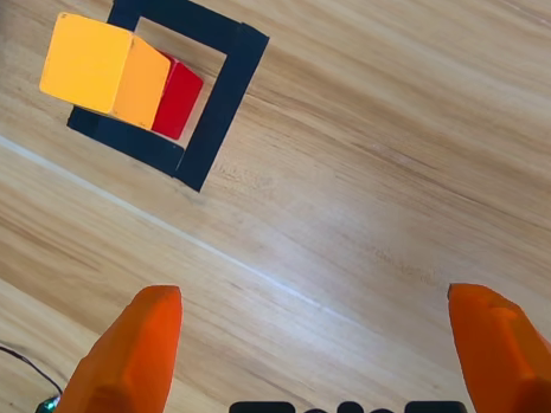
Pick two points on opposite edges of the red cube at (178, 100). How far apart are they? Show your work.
True size ~ 4.2 cm
Opposite edges: (170, 138), (186, 66)
Apparent size = sqrt((186 - 170)**2 + (138 - 66)**2) = 74 px
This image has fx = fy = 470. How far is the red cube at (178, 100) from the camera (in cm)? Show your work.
Distance = focal length * true size / apparent size = 470 * 4.2 / 74 = 26.7 cm
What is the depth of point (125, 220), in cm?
30.5
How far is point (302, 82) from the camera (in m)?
0.276
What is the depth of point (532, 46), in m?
0.253
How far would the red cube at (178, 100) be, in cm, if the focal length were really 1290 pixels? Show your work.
Distance = focal length * true size / apparent size = 1290 * 4.2 / 74 = 73.2 cm
